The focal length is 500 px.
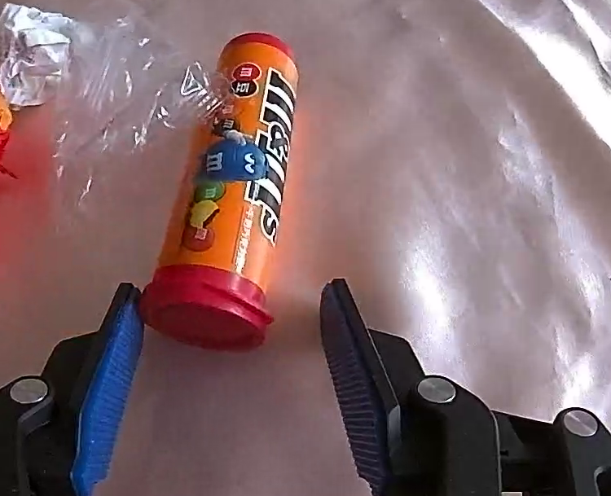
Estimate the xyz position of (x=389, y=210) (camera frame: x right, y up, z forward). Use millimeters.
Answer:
(25, 11, 146)

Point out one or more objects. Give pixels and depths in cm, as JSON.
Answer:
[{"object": "silver foil ball", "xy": [34, 46], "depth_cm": 14.7}, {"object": "round table", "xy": [555, 127], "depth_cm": 15.7}, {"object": "orange candy tube", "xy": [237, 169], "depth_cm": 11.7}]

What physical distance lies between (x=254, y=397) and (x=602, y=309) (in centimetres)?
9.8

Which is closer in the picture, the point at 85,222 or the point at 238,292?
the point at 238,292

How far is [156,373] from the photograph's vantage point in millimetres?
124

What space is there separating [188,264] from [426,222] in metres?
0.071

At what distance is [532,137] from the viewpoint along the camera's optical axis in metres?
0.156

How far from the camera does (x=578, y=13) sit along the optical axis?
0.625ft

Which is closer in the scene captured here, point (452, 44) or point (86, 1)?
point (452, 44)

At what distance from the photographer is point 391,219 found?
0.144 metres

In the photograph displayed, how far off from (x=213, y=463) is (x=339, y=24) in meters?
0.168

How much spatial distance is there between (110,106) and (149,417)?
11.7 cm

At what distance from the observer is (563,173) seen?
0.148 m

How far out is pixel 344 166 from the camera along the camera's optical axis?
154 millimetres

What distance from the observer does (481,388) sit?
118 millimetres

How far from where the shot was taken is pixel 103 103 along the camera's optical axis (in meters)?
0.174

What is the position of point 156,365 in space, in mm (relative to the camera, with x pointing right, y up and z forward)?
(-38, -31, 125)

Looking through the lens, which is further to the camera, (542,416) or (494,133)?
(494,133)
